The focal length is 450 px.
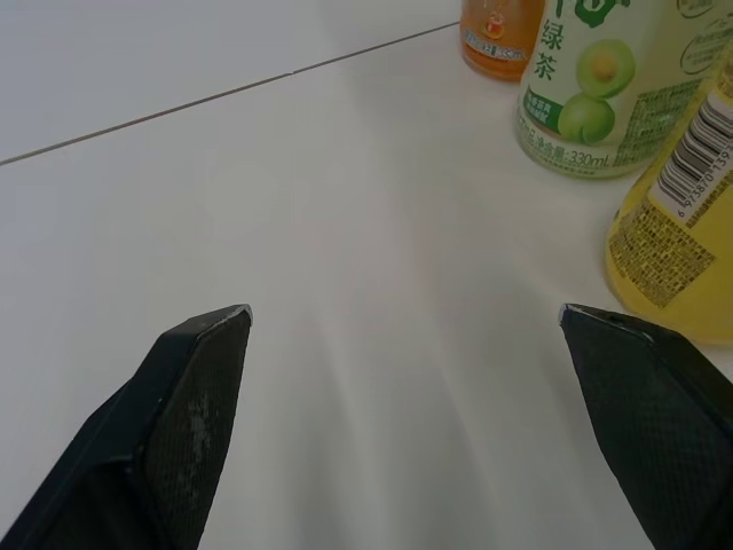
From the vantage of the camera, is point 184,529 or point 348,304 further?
point 348,304

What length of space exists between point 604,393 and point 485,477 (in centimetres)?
5.9

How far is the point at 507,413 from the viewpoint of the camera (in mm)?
138

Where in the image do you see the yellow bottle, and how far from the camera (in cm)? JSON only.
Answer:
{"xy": [682, 218], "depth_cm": 12.3}

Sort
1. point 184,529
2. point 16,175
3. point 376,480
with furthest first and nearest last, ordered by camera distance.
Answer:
point 16,175 > point 376,480 > point 184,529

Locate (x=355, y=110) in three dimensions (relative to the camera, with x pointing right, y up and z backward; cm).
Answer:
(-0.6, 8.3, -22.3)

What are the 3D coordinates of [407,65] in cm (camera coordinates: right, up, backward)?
(2.1, 11.2, -23.7)

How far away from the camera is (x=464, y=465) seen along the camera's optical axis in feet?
0.435

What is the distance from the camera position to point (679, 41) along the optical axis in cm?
13.4

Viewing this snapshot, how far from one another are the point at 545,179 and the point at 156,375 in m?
0.167

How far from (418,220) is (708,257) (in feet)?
0.313

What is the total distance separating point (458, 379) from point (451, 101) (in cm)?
14.0

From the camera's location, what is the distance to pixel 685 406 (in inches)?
2.48

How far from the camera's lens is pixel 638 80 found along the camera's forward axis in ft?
0.479

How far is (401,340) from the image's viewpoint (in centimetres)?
15.5

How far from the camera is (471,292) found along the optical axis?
161 millimetres

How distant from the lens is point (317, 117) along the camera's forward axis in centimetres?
22.3

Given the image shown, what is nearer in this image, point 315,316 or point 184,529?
point 184,529
